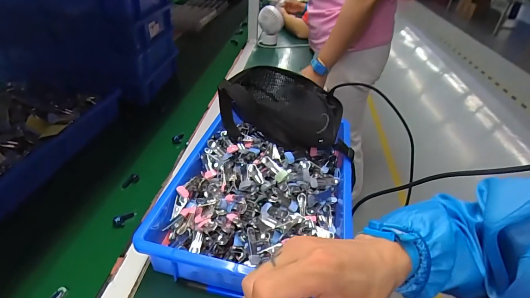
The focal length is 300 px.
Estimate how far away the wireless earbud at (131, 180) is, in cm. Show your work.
Endpoints: (136, 174), (123, 189)
Real span ≈ 4.0 cm
Apparent span = √((136 − 123)² + (189 − 174)²) = 20 px
Depth = focal length × real span / apparent span = 300 × 4.0 / 20 = 60.0 cm
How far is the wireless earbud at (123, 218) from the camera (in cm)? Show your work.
Endpoints: (112, 219), (135, 213)
Real span ≈ 4.2 cm
Apparent span = √((135 − 112)² + (219 − 213)²) = 24 px
Depth = focal length × real span / apparent span = 300 × 4.2 / 24 = 52.5 cm
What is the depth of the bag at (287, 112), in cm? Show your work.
Endpoints: (218, 95), (341, 118)
Real span ≈ 25.5 cm
Apparent span = √((341 − 218)² + (118 − 95)²) = 125 px
Depth = focal length × real span / apparent span = 300 × 25.5 / 125 = 61.2 cm
